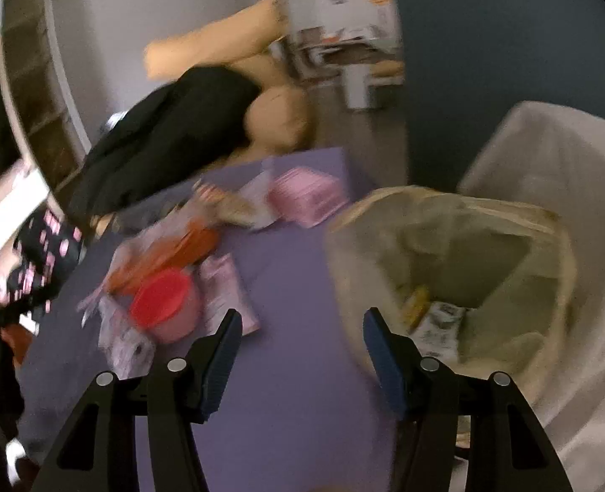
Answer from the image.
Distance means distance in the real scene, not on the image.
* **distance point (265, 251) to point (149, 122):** 73 cm
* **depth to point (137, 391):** 6 cm
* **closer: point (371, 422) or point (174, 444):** Point (174, 444)
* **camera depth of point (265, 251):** 27 cm
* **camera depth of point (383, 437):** 13 cm
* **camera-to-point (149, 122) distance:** 66 cm
